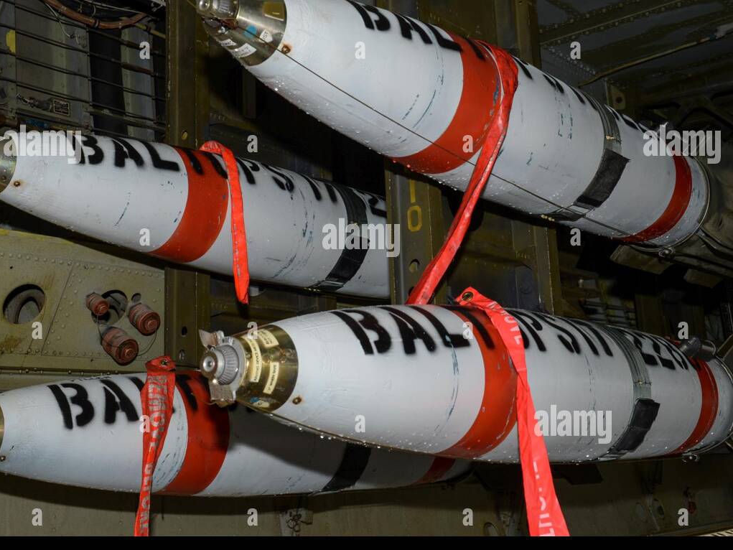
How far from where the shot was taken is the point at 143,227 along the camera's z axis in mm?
2944

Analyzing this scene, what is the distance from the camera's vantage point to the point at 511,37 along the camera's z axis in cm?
334

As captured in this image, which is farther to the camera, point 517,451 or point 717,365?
point 717,365

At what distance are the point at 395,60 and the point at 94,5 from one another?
218 cm

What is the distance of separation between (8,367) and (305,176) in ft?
4.73

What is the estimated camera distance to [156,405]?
2.76m

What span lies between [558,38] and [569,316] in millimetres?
2225

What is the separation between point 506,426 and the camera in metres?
2.29

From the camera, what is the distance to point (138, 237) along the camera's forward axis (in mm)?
2973

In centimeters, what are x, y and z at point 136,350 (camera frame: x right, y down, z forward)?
(-96, 32, 354)

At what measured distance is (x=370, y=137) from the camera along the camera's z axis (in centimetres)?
245

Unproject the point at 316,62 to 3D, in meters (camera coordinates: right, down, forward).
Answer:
(-0.13, -0.55, 2.20)

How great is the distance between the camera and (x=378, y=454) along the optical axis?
3327 millimetres

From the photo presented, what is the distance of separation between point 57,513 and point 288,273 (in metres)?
1.28

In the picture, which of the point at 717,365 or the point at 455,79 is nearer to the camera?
the point at 455,79

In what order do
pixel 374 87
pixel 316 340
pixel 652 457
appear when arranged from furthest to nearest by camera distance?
1. pixel 652 457
2. pixel 374 87
3. pixel 316 340

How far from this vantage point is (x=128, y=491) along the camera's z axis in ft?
9.83

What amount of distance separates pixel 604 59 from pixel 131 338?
11.1ft

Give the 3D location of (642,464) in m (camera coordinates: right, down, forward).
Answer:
(1.82, 1.25, 5.61)

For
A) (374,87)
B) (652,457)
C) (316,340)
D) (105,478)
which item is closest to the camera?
(316,340)

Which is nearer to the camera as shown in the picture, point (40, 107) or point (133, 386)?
point (133, 386)

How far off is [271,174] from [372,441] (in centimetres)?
157

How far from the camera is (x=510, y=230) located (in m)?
3.38
